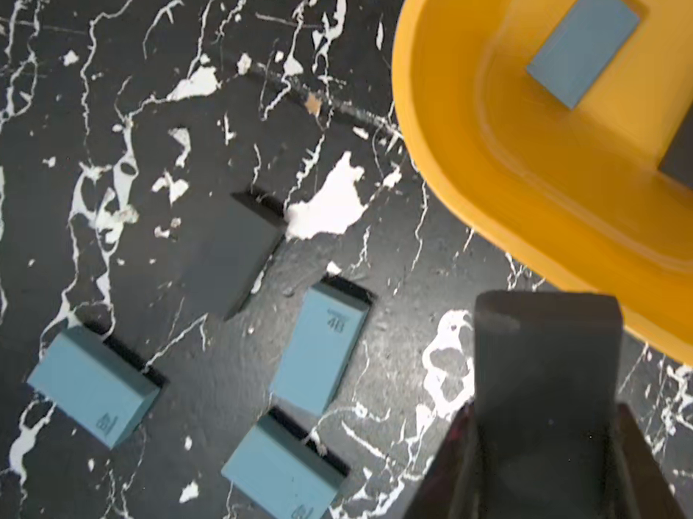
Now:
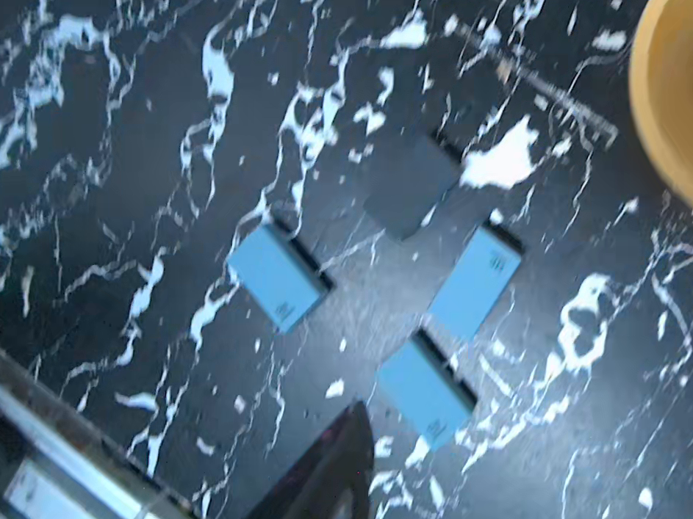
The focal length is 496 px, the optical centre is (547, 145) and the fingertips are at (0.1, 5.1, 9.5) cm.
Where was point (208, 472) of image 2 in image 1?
out of view
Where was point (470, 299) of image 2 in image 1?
[313, 368]
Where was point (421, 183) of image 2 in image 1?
[239, 249]
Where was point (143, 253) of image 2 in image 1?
out of view
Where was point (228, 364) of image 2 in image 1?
[62, 492]
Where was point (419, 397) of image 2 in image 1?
[276, 484]
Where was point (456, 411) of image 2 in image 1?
[322, 489]
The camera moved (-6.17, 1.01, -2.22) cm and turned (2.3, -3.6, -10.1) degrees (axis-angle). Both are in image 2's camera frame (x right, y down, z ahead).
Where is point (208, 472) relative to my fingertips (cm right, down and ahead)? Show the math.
In image 1: out of view, so can't triangulate
Depth ~ 24.3 cm
Right of the camera ~ -16.7 cm
Down from the camera ~ 15.0 cm
From the fingertips = (right, down, depth) - fingertips = (-16.7, 15.0, 24.3) - (0.1, 5.1, 9.5) = (-16.8, 9.9, 14.8) cm
Between the fingers? no
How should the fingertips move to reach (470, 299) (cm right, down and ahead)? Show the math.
In image 1: (313, 368)
Lens distortion: small
Without the rotation = (313, 368) rotated by (-2.3, 3.6, 10.1) degrees = (310, 344)
Shift in x = 310 - 470 = -160 px
Pixels from centre = 310 - 547 = -237 px
Depth = (focal length * move right - pixels from centre * move ahead) / shift = (496 * (-6.17) - (-237) * (-2.22)) / (-160) = (-3060.32 - 526.14) / (-160) = -3586.46 / (-160) = 22.4 cm
Right of the camera ~ -3.5 cm
Down from the camera ~ 6.5 cm
From the fingertips = (right, down, depth) - fingertips = (-3.5, 6.5, 22.4) - (0.1, 5.1, 9.5) = (-3.6, 1.4, 12.9) cm
Between the fingers? no
